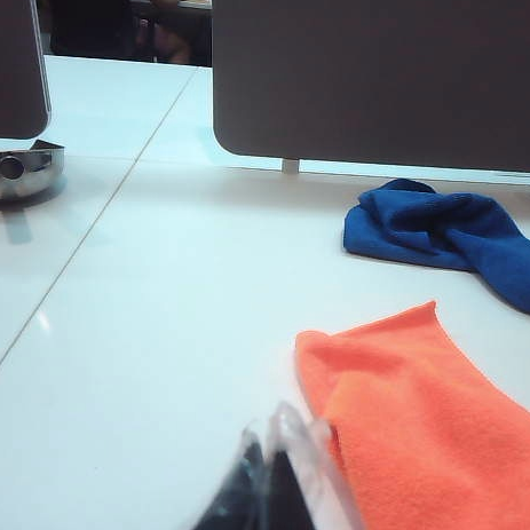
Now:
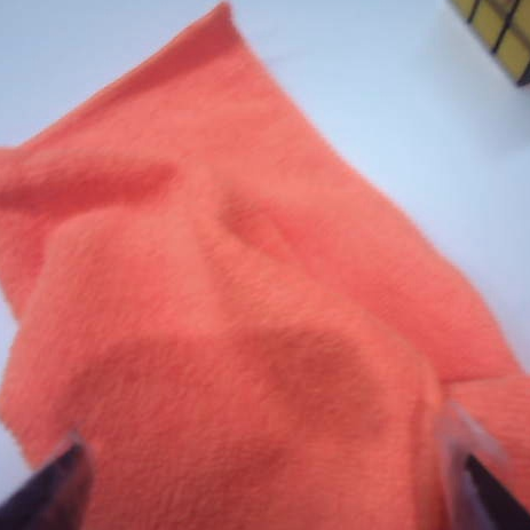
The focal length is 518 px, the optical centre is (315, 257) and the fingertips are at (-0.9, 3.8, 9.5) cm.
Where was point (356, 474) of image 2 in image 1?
[526, 485]
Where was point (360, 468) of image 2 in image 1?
[527, 487]
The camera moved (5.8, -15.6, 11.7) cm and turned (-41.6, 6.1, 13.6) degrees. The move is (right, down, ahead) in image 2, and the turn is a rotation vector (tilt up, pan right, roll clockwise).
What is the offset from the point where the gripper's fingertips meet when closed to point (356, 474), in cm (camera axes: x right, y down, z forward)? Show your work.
Same point in image 1: (526, 485)
Lens distortion: small
Corrected for the turn = (526, 485) rotated by (41.6, -6.1, -13.6) degrees = (461, 44)
Shift in y = 44 − 474 = -430 px
Pixels from centre = 44 − 257 = -213 px
Depth = (focal length × move down − pixels from centre × move ahead) ÷ shift = (518 × (-15.6) − (-213) × 11.7) ÷ (-430) = (-8080.8 − (-2492.1)) ÷ (-430) = -5588.7 ÷ (-430) = 13.0 cm
Right of the camera = (x − centre x) × depth ÷ focal length = (356 − 315) × 13.0 ÷ 518 = 1.0 cm
Down from the camera = (y − centre y) × depth ÷ focal length = (474 − 257) × 13.0 ÷ 518 = 5.4 cm
Offset = (right, down, depth) − fingertips = (1.0, 5.4, 13.0) − (-0.9, 3.8, 9.5) = (1.9, 1.6, 3.5) cm
Between the fingers? no
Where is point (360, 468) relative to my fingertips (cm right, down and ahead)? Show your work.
Same point in image 1: (527, 487)
Lens distortion: small
Corrected for the turn = (527, 487) rotated by (41.6, -6.1, -13.6) degrees = (462, 46)
Shift in y = 46 − 468 = -422 px
Pixels from centre = 46 − 257 = -211 px
Depth = (focal length × move down − pixels from centre × move ahead) ÷ shift = (518 × (-15.6) − (-211) × 11.7) ÷ (-422) = (-8080.8 − (-2468.7)) ÷ (-422) = -5612.1 ÷ (-422) = 13.3 cm
Right of the camera = (x − centre x) × depth ÷ focal length = (360 − 315) × 13.3 ÷ 518 = 1.2 cm
Down from the camera = (y − centre y) × depth ÷ focal length = (468 − 257) × 13.3 ÷ 518 = 5.4 cm
Offset = (right, down, depth) − fingertips = (1.2, 5.4, 13.3) − (-0.9, 3.8, 9.5) = (2.1, 1.6, 3.8) cm
Between the fingers? no
